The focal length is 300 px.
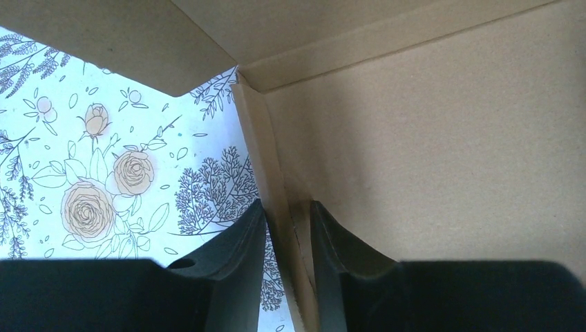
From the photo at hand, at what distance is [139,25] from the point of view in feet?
0.295

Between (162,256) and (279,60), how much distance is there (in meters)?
0.128

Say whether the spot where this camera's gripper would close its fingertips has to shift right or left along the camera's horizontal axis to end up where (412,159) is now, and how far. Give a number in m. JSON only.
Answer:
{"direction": "right", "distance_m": 0.059}

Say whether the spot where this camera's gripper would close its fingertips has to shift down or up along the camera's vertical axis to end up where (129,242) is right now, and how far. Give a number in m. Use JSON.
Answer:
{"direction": "down", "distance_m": 0.025}

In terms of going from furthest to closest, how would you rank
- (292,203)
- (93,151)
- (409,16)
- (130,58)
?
(93,151) > (292,203) > (409,16) > (130,58)

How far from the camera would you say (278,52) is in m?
0.132

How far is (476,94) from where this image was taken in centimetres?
13.6

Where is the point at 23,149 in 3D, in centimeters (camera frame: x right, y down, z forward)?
(-17.1, -1.3, 18.6)

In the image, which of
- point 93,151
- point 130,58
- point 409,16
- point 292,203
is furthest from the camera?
point 93,151

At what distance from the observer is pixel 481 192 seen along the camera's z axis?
0.138 metres

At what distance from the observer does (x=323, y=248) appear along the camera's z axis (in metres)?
0.090

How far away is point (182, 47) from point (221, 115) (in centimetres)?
5.5

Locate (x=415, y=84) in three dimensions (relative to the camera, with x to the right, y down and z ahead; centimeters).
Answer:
(5.8, -4.0, 14.1)

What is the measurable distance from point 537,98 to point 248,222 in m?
0.138

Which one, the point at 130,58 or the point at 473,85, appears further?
the point at 473,85

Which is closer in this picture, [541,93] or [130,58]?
[130,58]

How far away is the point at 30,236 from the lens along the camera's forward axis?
18.8 cm

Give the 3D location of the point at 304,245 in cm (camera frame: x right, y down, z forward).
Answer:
(0.5, 4.0, 15.6)

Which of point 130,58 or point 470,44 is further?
point 470,44

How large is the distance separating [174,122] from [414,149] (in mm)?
129

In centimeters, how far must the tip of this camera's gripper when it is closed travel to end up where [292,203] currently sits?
0.6

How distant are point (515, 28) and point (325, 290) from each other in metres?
0.141

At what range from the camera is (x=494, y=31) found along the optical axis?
0.436 feet

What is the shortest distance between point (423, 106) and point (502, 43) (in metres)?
0.043

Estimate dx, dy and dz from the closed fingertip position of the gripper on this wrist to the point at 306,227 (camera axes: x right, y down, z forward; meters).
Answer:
(0.008, 0.012, 0.005)

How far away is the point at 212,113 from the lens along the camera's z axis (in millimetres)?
162

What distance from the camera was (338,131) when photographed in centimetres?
14.9
